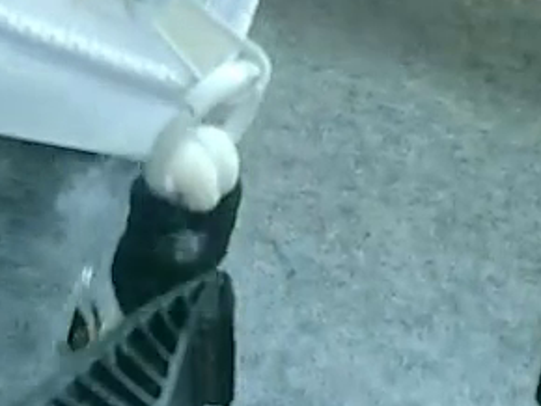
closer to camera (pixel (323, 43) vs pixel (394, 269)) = pixel (394, 269)
